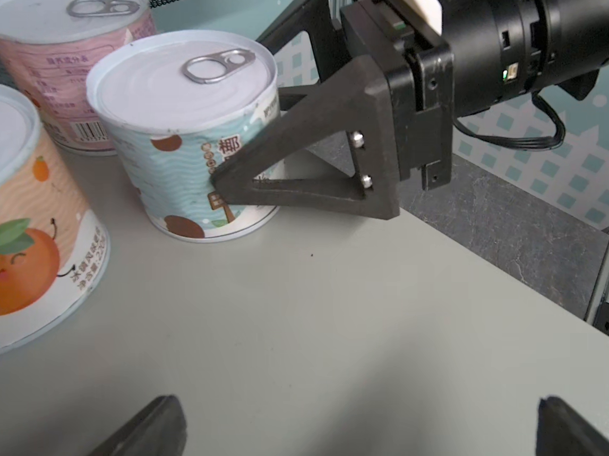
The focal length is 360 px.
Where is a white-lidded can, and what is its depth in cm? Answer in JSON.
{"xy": [185, 90], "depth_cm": 14.5}
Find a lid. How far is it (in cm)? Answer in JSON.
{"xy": [64, 9], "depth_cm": 18.0}
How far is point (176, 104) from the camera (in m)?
0.139
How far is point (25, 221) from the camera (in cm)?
11.6
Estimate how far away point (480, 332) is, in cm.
15.5
